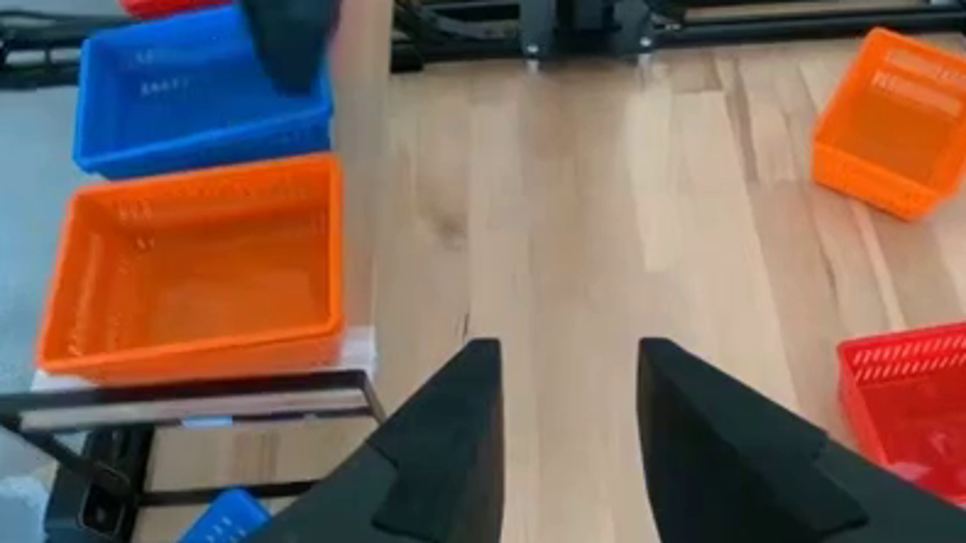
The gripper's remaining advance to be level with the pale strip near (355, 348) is 12 inches.
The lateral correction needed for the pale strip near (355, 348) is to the left.
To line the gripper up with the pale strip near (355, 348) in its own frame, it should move 4 inches to the left and 6 inches down.
